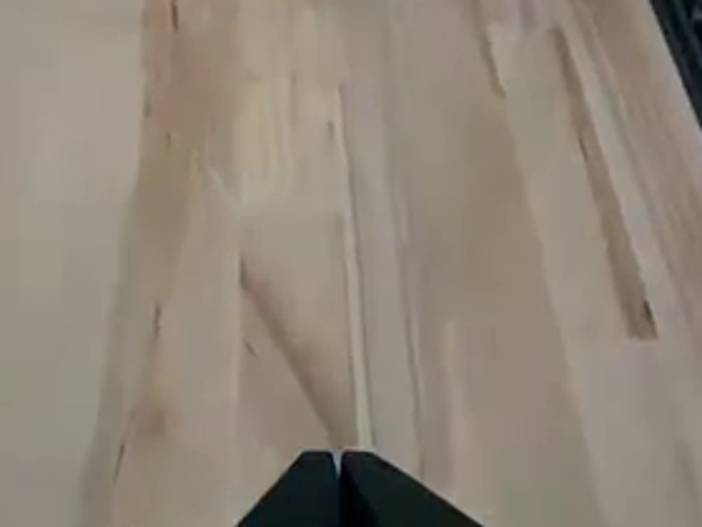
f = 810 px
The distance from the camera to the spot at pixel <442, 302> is 14 in.
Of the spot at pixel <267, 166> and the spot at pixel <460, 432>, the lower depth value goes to the spot at pixel <460, 432>.
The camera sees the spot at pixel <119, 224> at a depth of 14 in.
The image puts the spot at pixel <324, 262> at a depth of 14 in.
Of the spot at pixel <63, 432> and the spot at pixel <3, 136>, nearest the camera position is the spot at pixel <63, 432>.
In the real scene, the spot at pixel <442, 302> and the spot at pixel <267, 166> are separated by 4 in, point to point.
